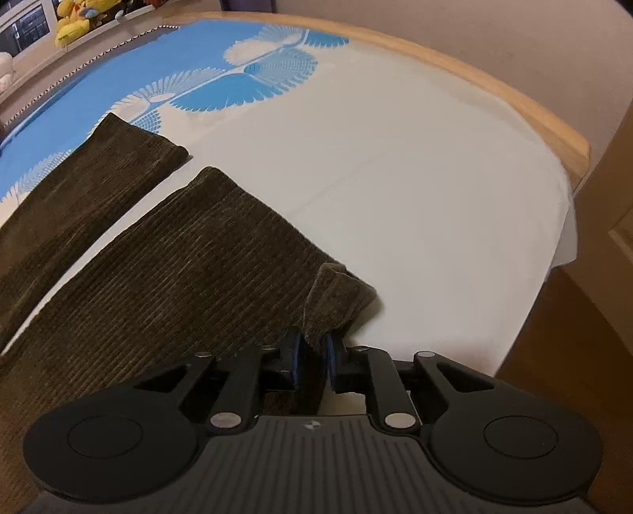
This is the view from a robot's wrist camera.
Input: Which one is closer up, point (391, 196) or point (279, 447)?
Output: It looks like point (279, 447) is nearer.
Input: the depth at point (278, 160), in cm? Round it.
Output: Somewhere near 27 centimetres.
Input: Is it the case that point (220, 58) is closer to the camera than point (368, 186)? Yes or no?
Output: No
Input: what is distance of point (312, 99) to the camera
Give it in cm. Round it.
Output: About 33 centimetres from the camera.
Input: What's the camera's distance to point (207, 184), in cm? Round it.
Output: Roughly 24 centimetres.
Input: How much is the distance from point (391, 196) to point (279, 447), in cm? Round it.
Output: Just about 22 centimetres.
